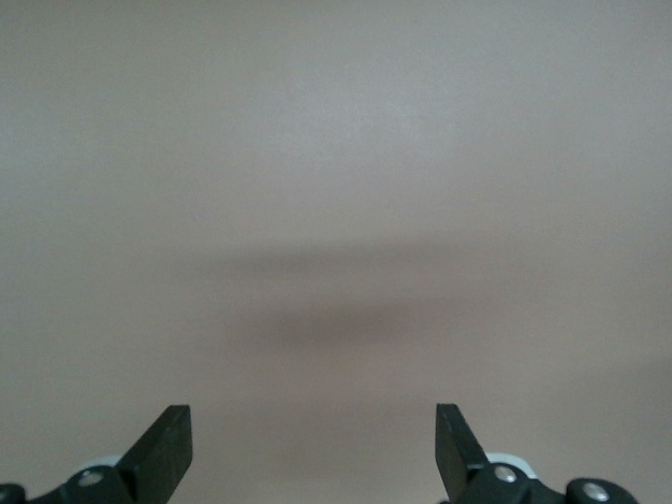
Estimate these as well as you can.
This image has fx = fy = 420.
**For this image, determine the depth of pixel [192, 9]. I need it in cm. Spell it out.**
forty-seven centimetres

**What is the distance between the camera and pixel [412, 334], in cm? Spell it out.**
fifty-three centimetres

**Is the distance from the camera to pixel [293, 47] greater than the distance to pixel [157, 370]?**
no

